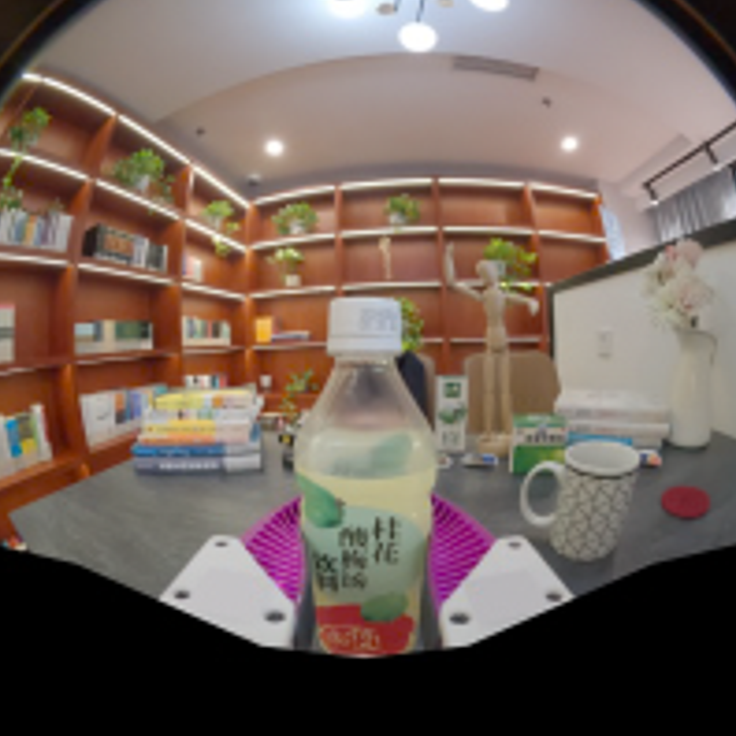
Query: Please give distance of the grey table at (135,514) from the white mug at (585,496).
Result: 19 inches
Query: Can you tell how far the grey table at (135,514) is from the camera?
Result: 11 inches
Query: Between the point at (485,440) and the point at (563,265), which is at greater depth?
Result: the point at (563,265)
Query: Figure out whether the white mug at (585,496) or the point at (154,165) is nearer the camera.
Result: the white mug at (585,496)
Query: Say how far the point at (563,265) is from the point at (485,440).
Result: 98 inches
